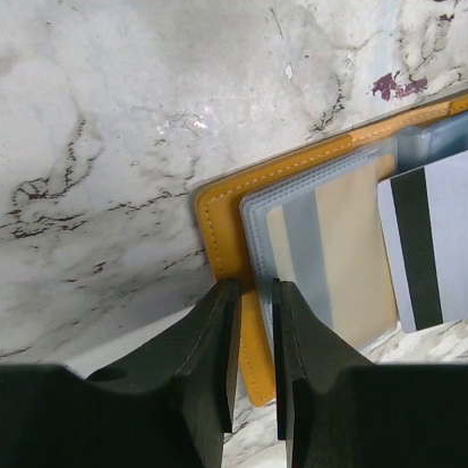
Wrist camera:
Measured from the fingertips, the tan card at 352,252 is four centimetres away.
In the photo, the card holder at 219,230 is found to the left of the gripper.
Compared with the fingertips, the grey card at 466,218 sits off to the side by eight centimetres right.
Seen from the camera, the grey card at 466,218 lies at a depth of eighteen centimetres.
